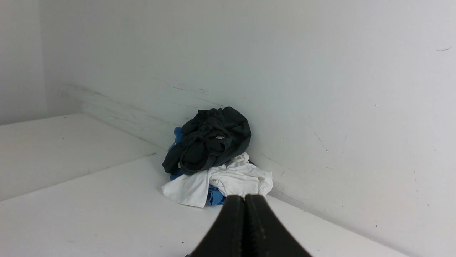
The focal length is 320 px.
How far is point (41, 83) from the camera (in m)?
1.627
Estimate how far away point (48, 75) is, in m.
1.658
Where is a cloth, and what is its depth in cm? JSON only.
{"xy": [217, 134], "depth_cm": 92.0}
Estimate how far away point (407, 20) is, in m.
0.645
